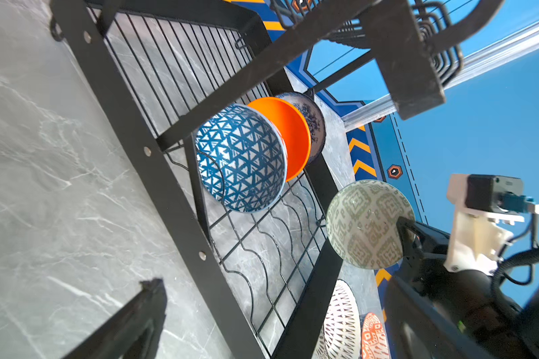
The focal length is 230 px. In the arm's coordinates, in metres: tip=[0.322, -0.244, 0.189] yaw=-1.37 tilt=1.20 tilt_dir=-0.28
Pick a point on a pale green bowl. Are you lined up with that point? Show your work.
Pale green bowl: at (364, 222)
Going straight down, the gripper lands at: (116, 296)
Offset right in the picture ≈ 0.262 m
Offset up in the picture ≈ 0.090 m
Picture right, in the arm's axes = (cos(yaw), sin(yaw)) = (cos(-1.37), sin(-1.37)) = (0.199, -0.980)
Picture up, in the arm's axes = (-sin(yaw), cos(yaw)) = (0.980, 0.199)
Move = offset right × picture right + offset up × picture up = 0.262 × (0.199, -0.980) + 0.090 × (0.980, 0.199) = (0.140, -0.239) m
Target = tip + move = (0.322, -0.244) + (0.140, -0.239) = (0.462, -0.483) m
Length of the move = √(0.140² + (-0.239)²) = 0.277 m
Lined up (within 0.02 m)? 0.277 ≥ 0.02, so no
